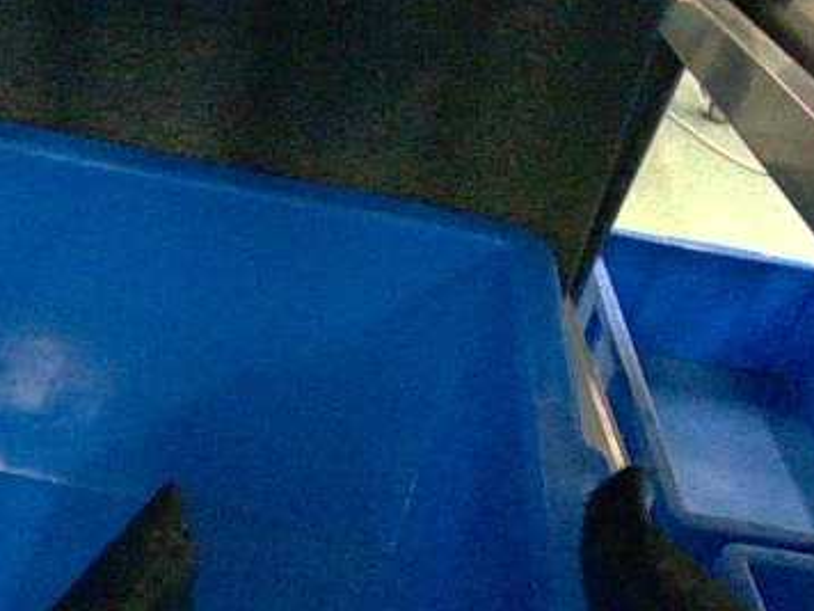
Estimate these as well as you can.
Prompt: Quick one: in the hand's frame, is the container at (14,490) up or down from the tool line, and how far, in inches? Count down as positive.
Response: 8.1

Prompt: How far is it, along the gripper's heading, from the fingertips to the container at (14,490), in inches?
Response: 8.9

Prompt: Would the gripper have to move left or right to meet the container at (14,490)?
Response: left

